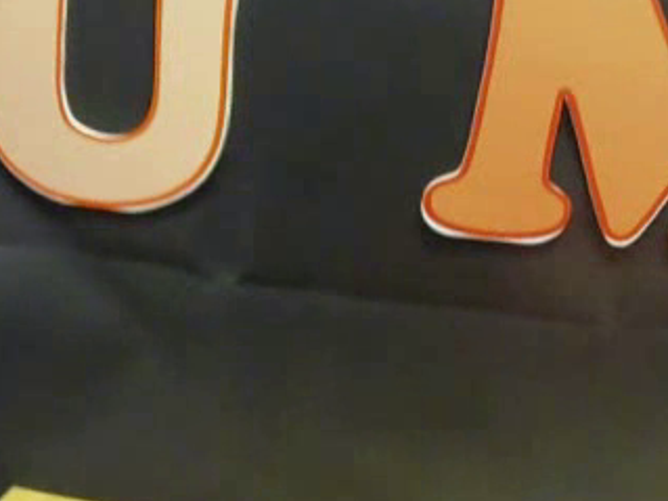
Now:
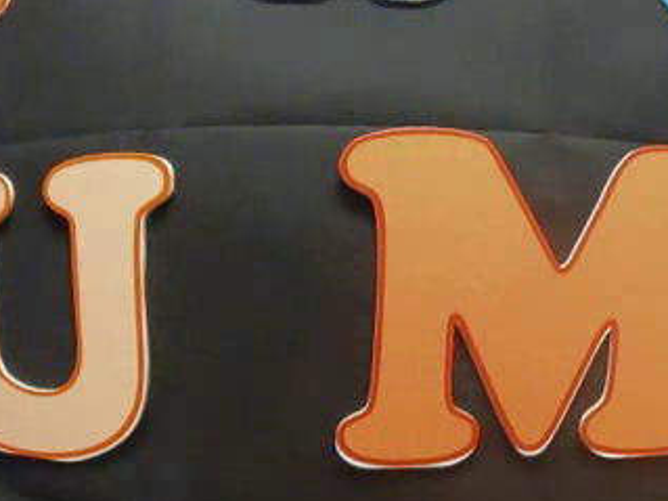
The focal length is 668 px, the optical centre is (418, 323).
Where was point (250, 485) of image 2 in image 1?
[323, 247]
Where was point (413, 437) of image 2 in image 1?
[502, 208]
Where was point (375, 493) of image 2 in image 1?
[453, 261]
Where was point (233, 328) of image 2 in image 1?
[327, 81]
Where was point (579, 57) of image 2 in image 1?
out of view
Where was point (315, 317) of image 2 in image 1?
[417, 77]
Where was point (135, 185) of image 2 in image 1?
out of view
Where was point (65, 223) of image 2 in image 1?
out of view
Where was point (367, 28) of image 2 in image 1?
out of view
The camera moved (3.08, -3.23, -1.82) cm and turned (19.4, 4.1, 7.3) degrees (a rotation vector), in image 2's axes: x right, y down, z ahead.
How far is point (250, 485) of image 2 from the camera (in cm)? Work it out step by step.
In image 1: (323, 247)
Lens distortion: too large to triangulate
Depth ≈ 54.6 cm
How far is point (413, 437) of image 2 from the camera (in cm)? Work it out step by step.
In image 1: (502, 208)
Lens distortion: too large to triangulate
Depth ≈ 53.8 cm
